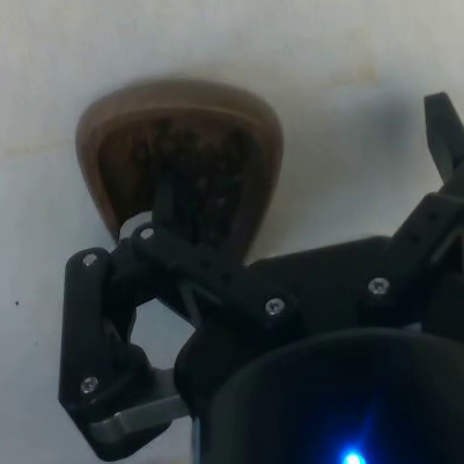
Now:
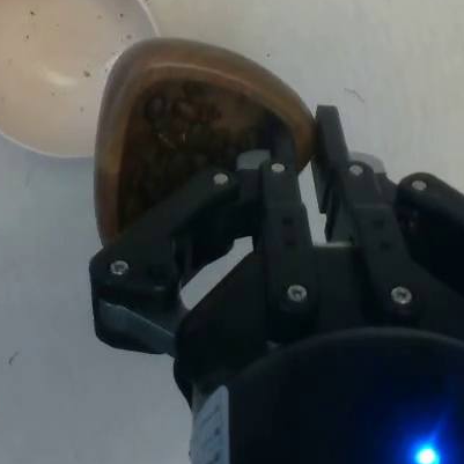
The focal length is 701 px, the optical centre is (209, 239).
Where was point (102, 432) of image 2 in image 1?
out of view
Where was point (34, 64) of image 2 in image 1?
out of view
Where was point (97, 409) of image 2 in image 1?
out of view
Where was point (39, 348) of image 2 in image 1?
out of view
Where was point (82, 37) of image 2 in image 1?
out of view
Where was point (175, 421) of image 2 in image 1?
out of view
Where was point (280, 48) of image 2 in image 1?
out of view
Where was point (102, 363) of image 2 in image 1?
out of view
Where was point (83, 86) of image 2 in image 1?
out of view
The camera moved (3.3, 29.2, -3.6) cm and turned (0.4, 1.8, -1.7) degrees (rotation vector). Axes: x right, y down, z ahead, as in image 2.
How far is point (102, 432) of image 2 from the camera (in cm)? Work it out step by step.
Match in image 1: out of view, so can't triangulate
Depth ≈ 64.9 cm
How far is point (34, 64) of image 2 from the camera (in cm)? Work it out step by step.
Match in image 1: out of view, so can't triangulate
Depth ≈ 44.7 cm
